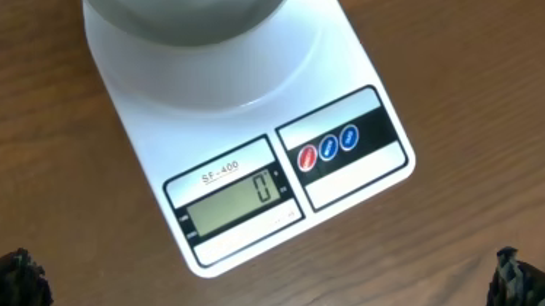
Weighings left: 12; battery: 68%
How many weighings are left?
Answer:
There are 12 weighings left.
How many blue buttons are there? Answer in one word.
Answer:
Two
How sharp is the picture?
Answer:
Slightly blurry
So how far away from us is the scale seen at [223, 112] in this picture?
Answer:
Approximately 269 mm.
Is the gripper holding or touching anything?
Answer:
No, the gripper isn't holding or touching anything.
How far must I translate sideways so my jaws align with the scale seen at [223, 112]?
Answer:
26 mm to the left.
